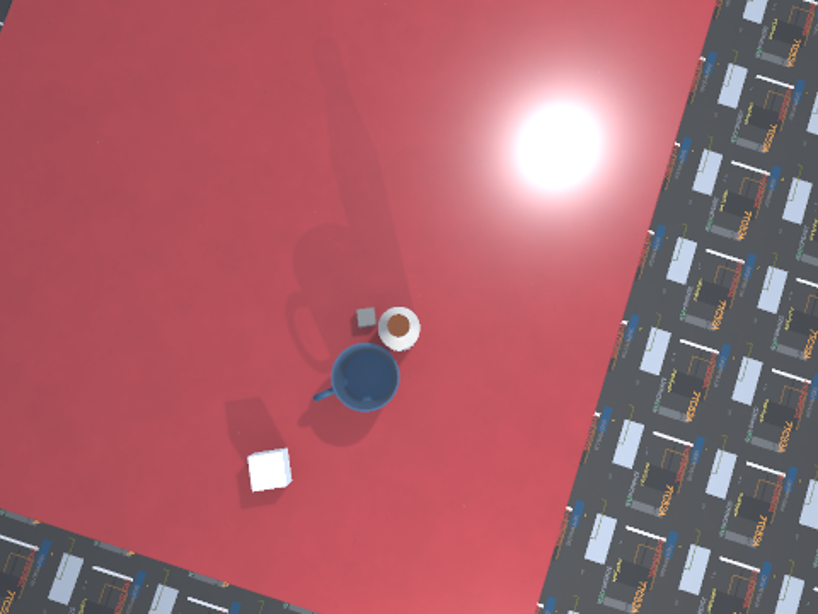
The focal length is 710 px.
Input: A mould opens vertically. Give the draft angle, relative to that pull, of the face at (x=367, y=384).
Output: 90 degrees
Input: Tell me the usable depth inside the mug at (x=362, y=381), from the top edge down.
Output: 9.1cm
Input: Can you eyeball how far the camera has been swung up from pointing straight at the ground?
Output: 5 degrees
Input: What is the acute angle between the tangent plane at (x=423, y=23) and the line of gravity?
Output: 90 degrees
